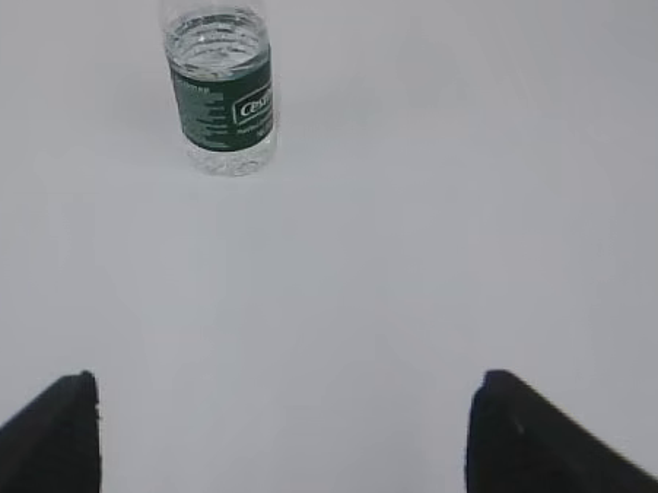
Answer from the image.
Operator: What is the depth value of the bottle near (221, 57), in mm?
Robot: 385 millimeters
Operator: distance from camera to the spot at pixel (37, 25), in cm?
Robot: 54.3 centimeters
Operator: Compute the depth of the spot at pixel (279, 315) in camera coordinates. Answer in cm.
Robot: 39.0 centimeters
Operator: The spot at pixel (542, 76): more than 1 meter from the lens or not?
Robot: nope
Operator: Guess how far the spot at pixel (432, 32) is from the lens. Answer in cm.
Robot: 54.3 centimeters
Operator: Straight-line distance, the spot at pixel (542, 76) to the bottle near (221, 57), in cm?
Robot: 24.4 centimeters
